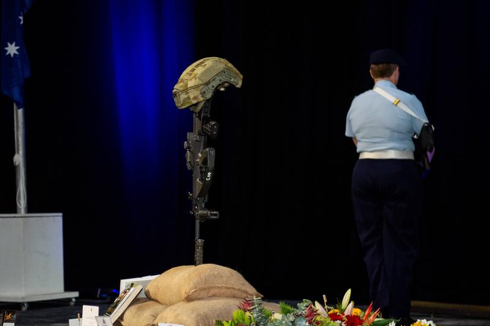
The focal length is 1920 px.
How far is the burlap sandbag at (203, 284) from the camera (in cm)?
657.8
